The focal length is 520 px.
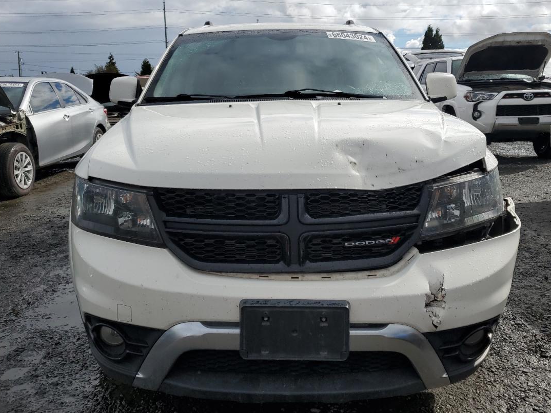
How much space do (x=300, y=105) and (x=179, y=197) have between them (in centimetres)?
93

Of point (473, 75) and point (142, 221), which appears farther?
point (473, 75)

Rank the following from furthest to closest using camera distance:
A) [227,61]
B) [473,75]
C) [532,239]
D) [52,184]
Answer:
[473,75]
[52,184]
[532,239]
[227,61]

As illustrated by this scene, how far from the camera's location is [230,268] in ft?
5.93

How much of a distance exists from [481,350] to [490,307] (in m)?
0.19

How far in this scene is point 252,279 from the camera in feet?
5.86

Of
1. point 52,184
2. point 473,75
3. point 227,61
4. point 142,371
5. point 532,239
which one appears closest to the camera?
point 142,371

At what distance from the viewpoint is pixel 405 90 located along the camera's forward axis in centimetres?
294

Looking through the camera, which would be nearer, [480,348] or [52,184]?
[480,348]

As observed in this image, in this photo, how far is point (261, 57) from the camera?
10.2 ft

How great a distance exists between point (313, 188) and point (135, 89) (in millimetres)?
2060

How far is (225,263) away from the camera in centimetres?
183

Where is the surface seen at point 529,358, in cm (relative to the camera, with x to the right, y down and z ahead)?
(127, 76, 260)

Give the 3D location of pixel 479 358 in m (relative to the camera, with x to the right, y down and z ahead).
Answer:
(0.76, 0.56, 1.93)

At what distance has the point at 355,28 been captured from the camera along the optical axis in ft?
11.6

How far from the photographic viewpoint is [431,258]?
1.82 meters

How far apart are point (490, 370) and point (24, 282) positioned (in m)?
3.16

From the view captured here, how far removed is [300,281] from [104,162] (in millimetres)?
856

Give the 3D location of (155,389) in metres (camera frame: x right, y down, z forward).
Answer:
(-0.41, 0.63, 1.83)

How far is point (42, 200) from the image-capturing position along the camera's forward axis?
6723 mm

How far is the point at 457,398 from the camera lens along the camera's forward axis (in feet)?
7.45

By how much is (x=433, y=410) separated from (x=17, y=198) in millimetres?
6262
